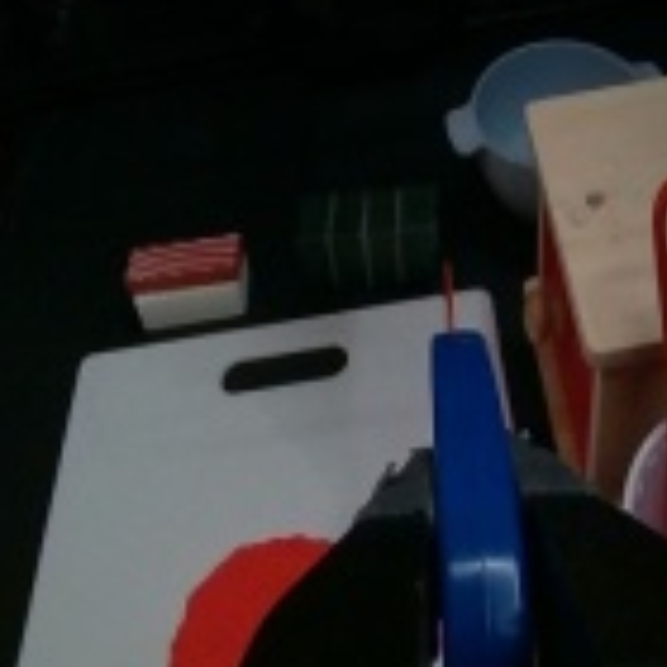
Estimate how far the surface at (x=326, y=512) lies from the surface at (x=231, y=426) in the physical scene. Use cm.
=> About 8.3 centimeters.
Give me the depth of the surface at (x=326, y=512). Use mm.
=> Estimated at 429 millimeters.
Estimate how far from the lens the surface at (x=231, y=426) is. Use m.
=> About 0.478 meters.
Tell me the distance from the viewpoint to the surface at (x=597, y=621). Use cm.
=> The camera is 8.1 centimeters from the surface at (x=597, y=621).
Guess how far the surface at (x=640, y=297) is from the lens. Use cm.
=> That's 33.1 centimeters.
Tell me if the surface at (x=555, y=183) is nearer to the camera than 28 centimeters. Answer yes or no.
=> no
